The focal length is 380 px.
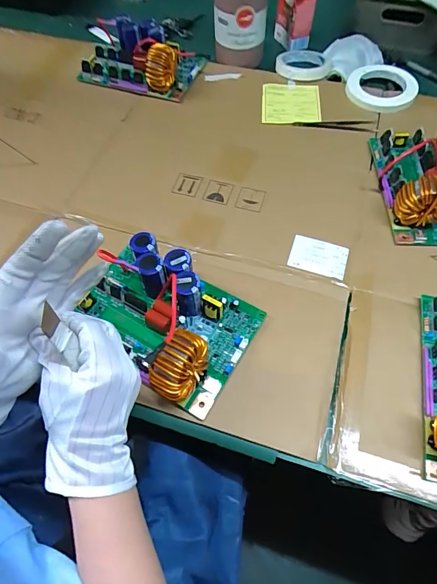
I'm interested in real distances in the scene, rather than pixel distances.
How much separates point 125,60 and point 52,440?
0.597 m

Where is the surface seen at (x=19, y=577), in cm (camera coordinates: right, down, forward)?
(-14.7, 21.1, 27.9)

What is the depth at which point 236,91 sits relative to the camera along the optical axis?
62.9 centimetres

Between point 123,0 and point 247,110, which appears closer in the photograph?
point 247,110

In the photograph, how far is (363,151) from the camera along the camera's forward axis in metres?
0.572

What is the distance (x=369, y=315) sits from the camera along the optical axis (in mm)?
439

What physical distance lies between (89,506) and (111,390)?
0.284ft

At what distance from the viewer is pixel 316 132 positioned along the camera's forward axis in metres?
0.594

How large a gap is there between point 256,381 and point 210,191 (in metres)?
0.267

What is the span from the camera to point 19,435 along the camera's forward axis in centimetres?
44.3

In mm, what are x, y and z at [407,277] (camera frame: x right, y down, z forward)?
(231, -18, 463)

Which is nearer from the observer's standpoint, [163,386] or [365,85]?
[163,386]

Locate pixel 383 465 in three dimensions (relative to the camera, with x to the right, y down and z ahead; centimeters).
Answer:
(15.8, 16.6, 36.2)

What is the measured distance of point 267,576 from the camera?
888 millimetres

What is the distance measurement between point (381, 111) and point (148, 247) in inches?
18.09

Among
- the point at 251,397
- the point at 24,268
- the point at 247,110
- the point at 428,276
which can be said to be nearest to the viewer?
the point at 24,268

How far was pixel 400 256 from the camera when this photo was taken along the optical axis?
480 mm

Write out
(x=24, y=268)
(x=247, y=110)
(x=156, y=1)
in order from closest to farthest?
(x=24, y=268), (x=247, y=110), (x=156, y=1)

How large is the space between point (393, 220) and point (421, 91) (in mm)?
289

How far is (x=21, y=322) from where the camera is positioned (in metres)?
0.294

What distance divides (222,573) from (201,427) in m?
0.174

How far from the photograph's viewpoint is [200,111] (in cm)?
60.0
